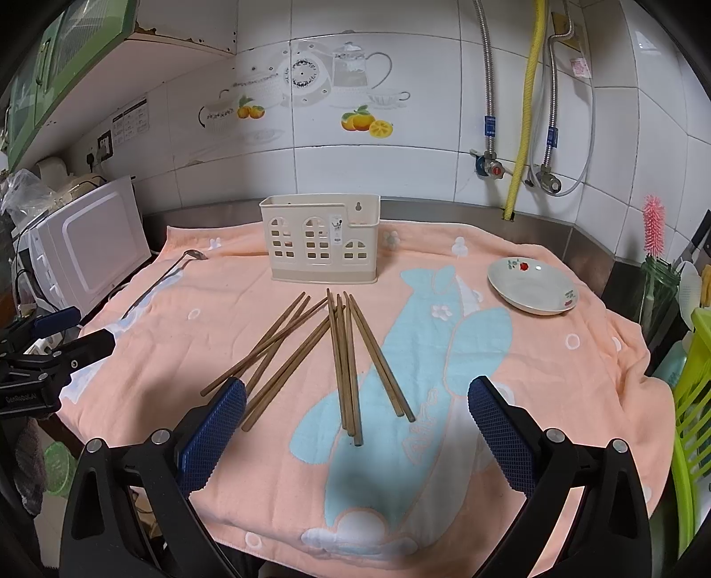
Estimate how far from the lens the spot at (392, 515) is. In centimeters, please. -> 18.0 centimeters, roughly.
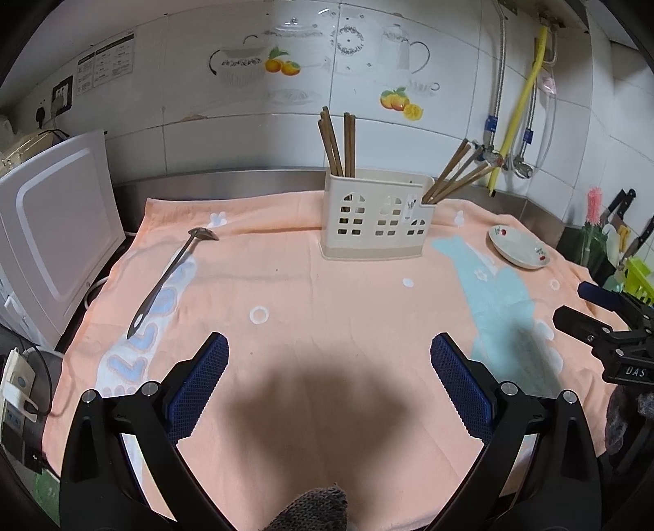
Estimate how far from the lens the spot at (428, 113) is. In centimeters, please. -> 43.6 centimeters, roughly.
